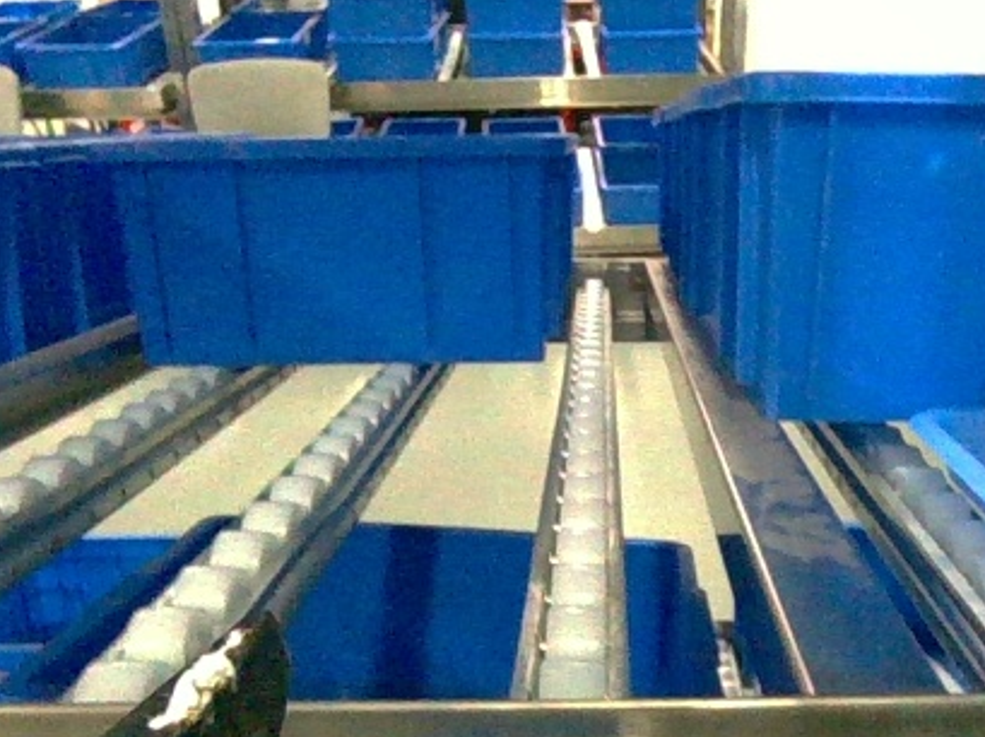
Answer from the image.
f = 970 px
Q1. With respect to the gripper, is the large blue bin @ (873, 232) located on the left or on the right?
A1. Right, no doubt.

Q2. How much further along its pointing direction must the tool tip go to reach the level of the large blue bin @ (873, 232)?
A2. Approximately 38.0 centimetres.

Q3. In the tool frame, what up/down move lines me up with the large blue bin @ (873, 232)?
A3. Go 9.5 centimetres down.

